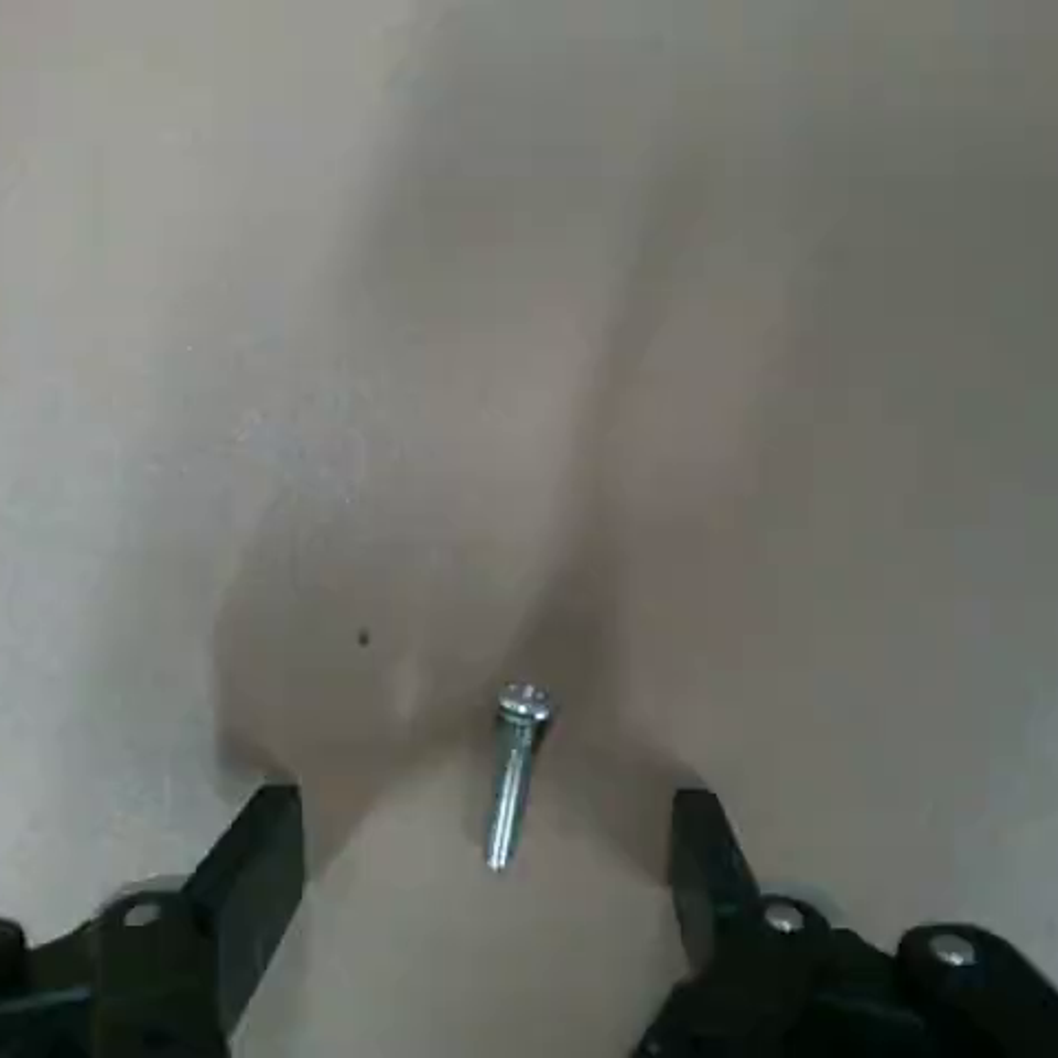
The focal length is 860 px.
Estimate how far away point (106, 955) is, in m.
0.095
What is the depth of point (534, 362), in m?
0.137
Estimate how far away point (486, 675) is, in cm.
14.7
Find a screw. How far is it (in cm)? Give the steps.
Location: (514, 776)
Edge pixels: (505, 866), (528, 684)
Span in pixels = √((528 − 505)² + (866 − 684)²) = 183 px
True span ≈ 3.4 cm
Depth = focal length × true span / span in pixels = 860 × 3.4 / 183 = 16.0 cm
